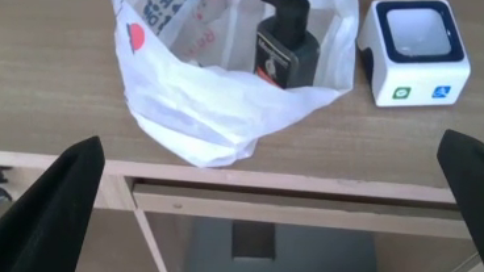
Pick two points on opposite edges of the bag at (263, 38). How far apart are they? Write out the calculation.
Physical size ≈ 26.4 cm
Edge pixels: (116, 53), (357, 30)
Apparent size = √((357 - 116)² + (53 - 30)²) = 242 px
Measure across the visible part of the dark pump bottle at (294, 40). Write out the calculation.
Physical size ≈ 6.1 cm
Edge pixels: (256, 39), (318, 42)
Apparent size = √((318 - 256)² + (42 - 39)²) = 62 px
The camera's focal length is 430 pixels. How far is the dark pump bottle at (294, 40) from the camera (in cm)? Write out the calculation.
Depth = focal length · physical size / apparent size = 430 · 6.1 / 62 = 42.3 cm
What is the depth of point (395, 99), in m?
0.485
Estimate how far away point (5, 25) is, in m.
0.561
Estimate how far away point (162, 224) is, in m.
0.771
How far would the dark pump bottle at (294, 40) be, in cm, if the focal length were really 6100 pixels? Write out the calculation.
Depth = focal length · physical size / apparent size = 6100 · 6.1 / 62 = 600.2 cm
